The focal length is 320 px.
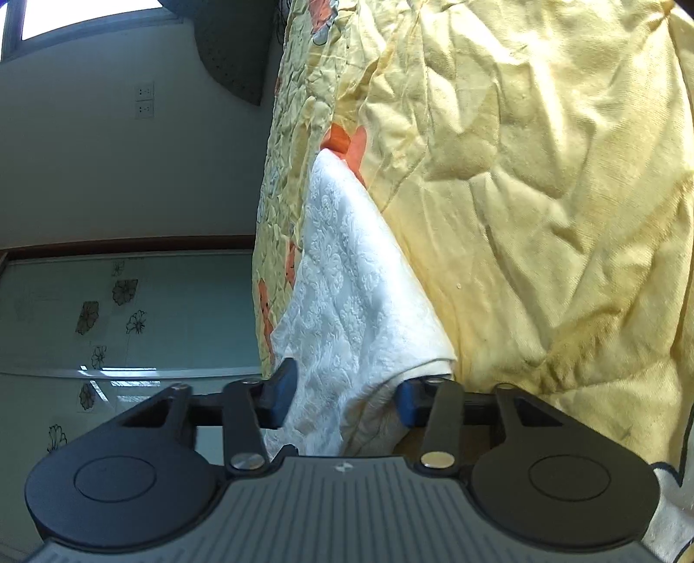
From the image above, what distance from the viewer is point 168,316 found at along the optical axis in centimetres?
130.8

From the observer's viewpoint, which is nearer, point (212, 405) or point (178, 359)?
point (212, 405)

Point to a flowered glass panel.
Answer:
[130,312]

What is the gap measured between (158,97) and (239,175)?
1.956ft

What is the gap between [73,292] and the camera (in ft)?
4.164

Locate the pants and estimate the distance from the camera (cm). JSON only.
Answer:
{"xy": [347, 303], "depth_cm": 18.5}

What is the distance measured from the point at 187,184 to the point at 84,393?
1.121 m

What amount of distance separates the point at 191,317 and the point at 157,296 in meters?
0.247

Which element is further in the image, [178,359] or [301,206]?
[178,359]

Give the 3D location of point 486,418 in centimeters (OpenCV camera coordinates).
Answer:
(4.2, 3.8, 8.2)

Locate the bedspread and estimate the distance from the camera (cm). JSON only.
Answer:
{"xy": [542, 217], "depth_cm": 9.2}

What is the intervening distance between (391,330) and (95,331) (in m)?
1.521

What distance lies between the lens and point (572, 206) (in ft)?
0.260

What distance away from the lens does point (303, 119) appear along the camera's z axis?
359 mm

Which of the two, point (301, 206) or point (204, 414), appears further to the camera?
point (301, 206)

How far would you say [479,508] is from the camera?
0.041 metres

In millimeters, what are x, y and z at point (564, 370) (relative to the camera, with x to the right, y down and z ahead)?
(69, 26, 82)

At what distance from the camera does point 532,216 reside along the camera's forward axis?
0.096 m

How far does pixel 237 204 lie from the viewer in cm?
164.7

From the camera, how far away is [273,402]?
9.2cm
